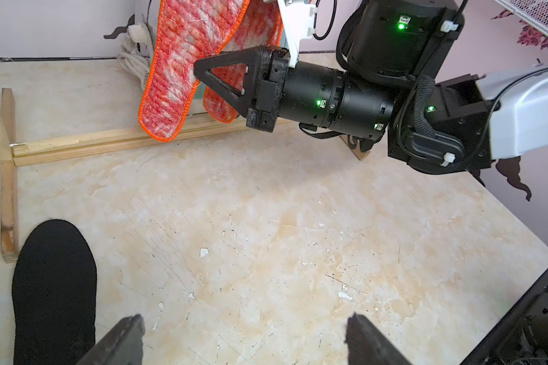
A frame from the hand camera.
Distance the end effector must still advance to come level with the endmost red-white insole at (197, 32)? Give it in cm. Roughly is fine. 25
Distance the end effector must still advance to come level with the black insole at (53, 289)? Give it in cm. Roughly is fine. 15
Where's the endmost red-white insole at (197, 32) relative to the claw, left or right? left
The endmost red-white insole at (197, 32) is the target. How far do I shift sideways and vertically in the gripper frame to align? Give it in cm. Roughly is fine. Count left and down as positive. 4, -8
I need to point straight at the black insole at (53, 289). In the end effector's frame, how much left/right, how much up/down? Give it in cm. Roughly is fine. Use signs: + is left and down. 20, 15
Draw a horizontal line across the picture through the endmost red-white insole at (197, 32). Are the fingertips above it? no
